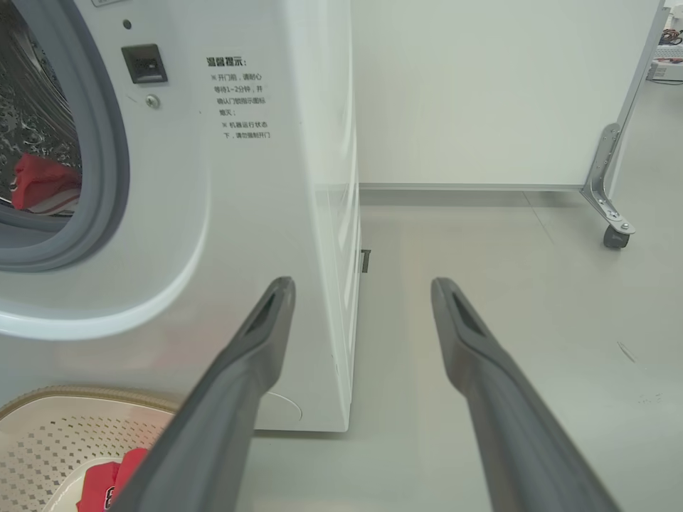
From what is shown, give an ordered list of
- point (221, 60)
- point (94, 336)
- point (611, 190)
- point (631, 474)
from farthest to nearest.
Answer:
point (611, 190)
point (631, 474)
point (94, 336)
point (221, 60)

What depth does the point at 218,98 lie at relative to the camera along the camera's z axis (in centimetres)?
18.6

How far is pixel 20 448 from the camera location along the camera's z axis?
14.61 inches

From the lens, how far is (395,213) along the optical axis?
87.5 centimetres

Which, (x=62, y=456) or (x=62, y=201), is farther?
(x=62, y=456)

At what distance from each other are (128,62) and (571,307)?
0.697m

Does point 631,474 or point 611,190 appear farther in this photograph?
point 611,190

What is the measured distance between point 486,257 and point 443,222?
14.6 cm

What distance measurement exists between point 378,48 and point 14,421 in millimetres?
764

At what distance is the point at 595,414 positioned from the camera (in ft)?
1.500

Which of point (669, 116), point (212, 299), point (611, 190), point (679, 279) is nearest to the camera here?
point (212, 299)

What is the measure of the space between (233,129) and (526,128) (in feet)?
2.369

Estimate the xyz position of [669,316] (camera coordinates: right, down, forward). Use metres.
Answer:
(0.565, 0.105, 0.577)

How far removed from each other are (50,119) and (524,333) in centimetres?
80.2

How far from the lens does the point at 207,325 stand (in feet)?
1.013

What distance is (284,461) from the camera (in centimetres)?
43.1

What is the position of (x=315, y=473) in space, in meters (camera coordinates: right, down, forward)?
(-0.031, 0.261, 0.418)

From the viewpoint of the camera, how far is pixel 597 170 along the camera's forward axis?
2.510 ft

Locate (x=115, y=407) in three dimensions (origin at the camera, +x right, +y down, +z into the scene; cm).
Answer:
(-24.3, 16.3, 37.5)

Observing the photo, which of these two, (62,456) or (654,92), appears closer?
(62,456)

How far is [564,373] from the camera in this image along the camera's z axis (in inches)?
19.99

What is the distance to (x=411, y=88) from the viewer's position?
0.696 metres

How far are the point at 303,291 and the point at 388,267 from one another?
0.458m
